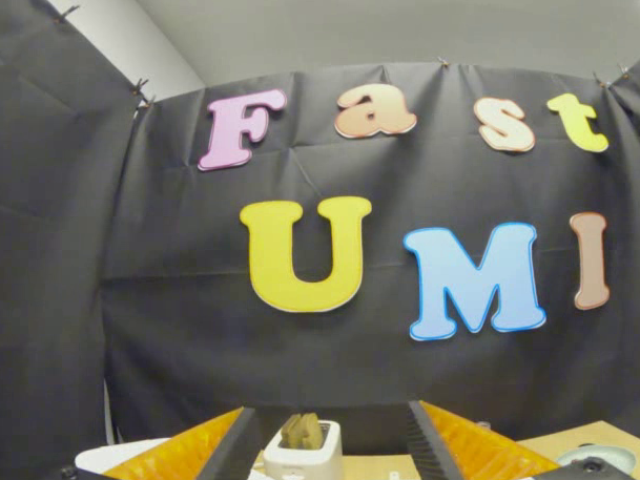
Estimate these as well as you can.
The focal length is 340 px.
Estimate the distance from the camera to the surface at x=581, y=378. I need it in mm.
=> ~621 mm.
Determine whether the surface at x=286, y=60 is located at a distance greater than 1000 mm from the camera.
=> Yes.
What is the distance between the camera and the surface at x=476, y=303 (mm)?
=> ~754 mm.
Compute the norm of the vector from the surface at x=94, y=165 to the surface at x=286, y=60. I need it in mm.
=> ~2103 mm.
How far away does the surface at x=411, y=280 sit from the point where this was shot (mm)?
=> ~804 mm.
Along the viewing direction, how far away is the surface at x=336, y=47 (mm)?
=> ~2244 mm.
